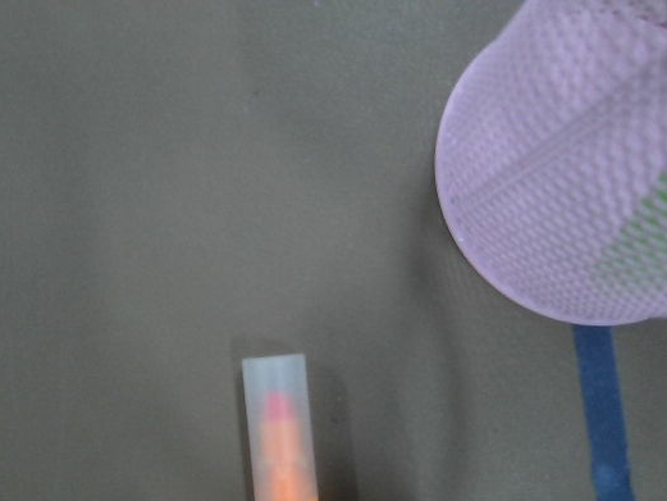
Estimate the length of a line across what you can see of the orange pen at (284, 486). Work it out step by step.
Real size ≈ 1.5 cm
Opposite edges: (254, 489), (315, 484)
Apparent size = √((315 − 254)² + (489 − 484)²) = 61 px
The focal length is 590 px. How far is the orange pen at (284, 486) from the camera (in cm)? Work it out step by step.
Depth = focal length × real size ÷ apparent size = 590 × 1.5 ÷ 61 = 14.5 cm
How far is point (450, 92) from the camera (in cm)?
15.8
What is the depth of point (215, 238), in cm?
15.7
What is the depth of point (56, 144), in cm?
15.9
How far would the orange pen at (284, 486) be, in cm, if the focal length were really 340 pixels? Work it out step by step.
Depth = focal length × real size ÷ apparent size = 340 × 1.5 ÷ 61 = 8.4 cm
